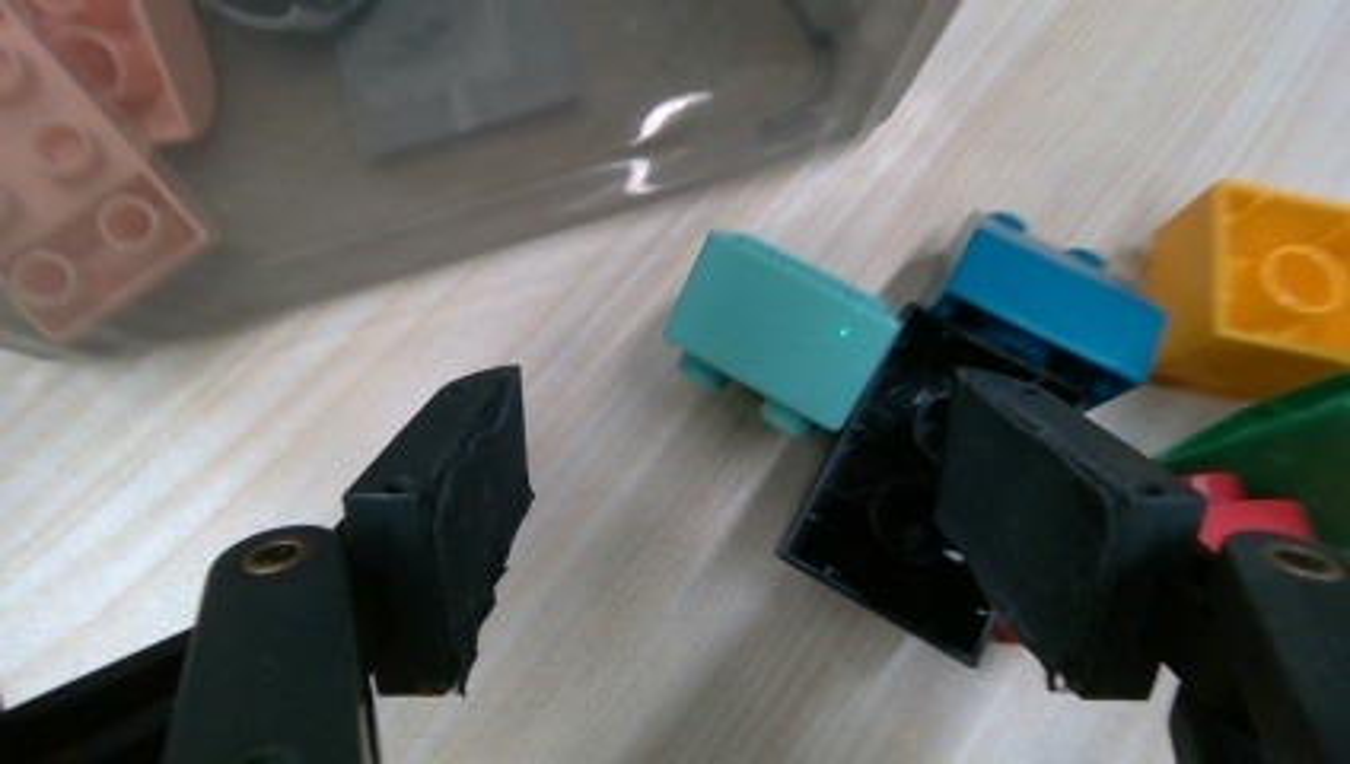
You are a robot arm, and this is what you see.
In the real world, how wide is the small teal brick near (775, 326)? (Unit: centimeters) 2
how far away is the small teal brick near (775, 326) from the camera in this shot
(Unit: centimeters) 11
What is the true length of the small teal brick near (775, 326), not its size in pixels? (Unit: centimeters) 3
